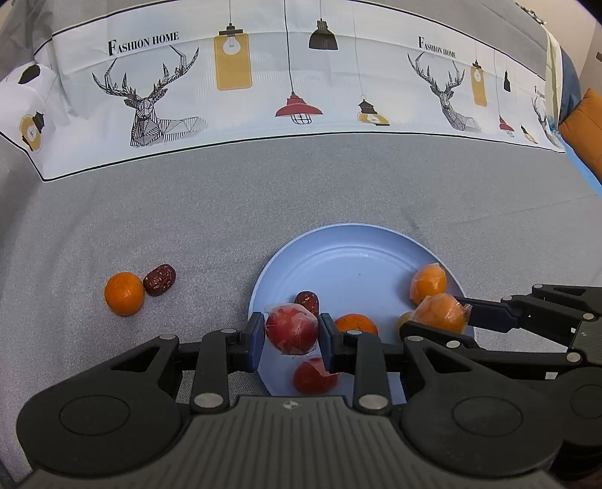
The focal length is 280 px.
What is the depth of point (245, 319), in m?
0.228
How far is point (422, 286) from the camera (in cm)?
23.0
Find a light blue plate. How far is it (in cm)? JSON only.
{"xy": [349, 248], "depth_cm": 26.9}
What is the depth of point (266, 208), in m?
0.305
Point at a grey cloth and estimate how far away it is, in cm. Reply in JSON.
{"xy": [263, 187], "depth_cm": 32.5}
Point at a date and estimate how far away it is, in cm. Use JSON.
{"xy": [160, 279], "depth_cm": 22.6}
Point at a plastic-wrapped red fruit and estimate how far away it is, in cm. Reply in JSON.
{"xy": [291, 329], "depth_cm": 14.2}
